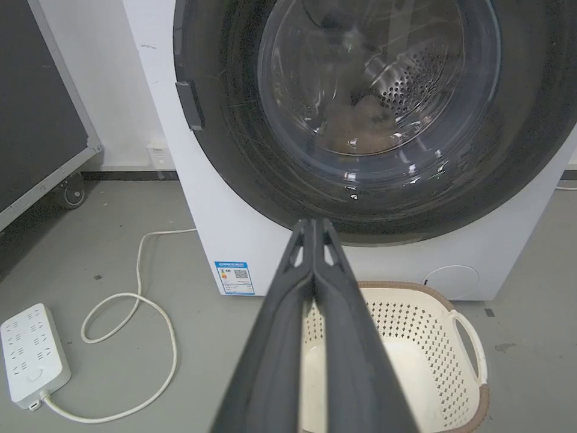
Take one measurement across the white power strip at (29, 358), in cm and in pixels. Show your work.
Real span: about 11.3 cm
Endpoints: (5, 367), (61, 348)
Span in pixels = sqrt((61 - 5)^2 + (367 - 348)^2) = 59 px
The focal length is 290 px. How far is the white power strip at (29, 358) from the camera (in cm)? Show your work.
Depth = focal length * real span / span in pixels = 290 * 11.3 / 59 = 55.5 cm
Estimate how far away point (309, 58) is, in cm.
38.9
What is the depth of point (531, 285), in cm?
70.2
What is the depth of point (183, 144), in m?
0.440
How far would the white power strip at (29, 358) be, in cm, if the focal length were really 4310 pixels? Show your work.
Depth = focal length * real span / span in pixels = 4310 * 11.3 / 59 = 825.5 cm
